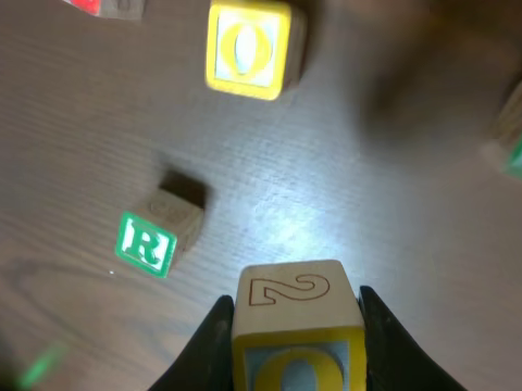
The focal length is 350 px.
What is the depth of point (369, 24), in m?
0.14
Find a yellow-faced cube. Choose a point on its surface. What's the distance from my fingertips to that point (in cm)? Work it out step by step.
Where the fingertips would meet: at (286, 323), depth ≈ 9.5 cm
Yellow-faced cube: at (298, 327), depth ≈ 7.3 cm
Ahead = object depth - fingertip depth = 7.3 - 9.5 = -2.2 cm
Right of the fingertips ≈ 0.3 cm
Down from the fingertips ≈ -0.7 cm
Straight-line distance = √(ahead² + right² + down²) = √((-2.2)² + 0.3² + (-0.7)²) = 2.3 cm
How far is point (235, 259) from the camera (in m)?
0.20
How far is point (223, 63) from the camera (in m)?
0.13
